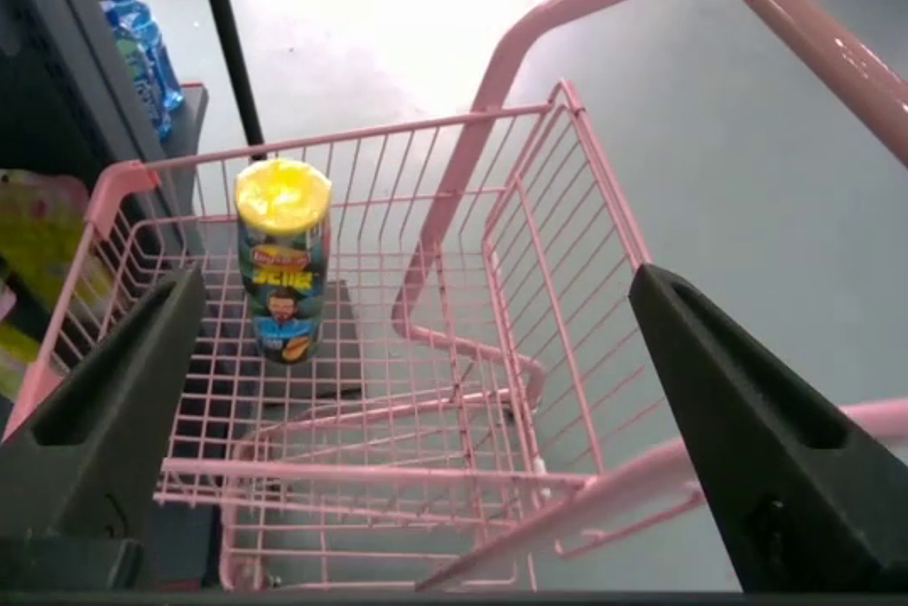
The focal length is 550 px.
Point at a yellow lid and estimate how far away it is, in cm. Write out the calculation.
Pixel: (282, 189)
Edges: (237, 196), (329, 196)
Apparent size = 329 - 237 = 92 px
Real size ≈ 5.8 cm
Depth = focal length × real size / apparent size = 550 × 5.8 / 92 = 34.7 cm
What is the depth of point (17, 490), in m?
0.068
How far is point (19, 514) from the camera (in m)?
0.065
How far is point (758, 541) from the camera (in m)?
0.079
